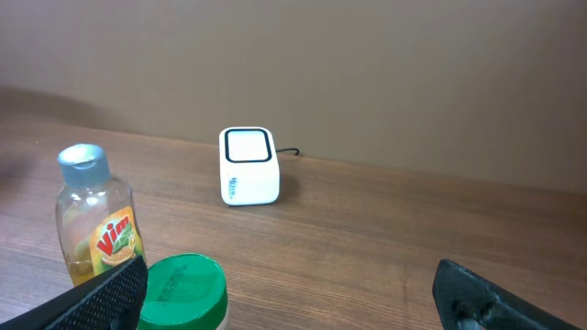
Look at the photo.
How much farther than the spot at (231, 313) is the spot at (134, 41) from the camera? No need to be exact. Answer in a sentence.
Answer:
Relative to the spot at (231, 313), the spot at (134, 41) is further back by 33 cm.
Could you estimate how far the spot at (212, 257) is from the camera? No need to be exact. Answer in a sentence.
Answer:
Looking through the camera, the spot at (212, 257) is about 36 cm away.
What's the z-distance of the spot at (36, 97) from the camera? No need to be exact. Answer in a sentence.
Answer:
By my estimate, the spot at (36, 97) is 73 cm from the camera.
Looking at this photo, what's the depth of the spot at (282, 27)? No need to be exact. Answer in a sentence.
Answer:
The camera sees the spot at (282, 27) at a depth of 55 cm.
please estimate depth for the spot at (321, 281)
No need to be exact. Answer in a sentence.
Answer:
Looking through the camera, the spot at (321, 281) is about 33 cm away.
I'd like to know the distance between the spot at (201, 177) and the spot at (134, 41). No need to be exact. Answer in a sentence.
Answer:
The distance from the spot at (201, 177) to the spot at (134, 41) is 34 cm.
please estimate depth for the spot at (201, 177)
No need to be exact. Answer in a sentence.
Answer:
In this image, the depth of the spot at (201, 177) is roughly 53 cm.
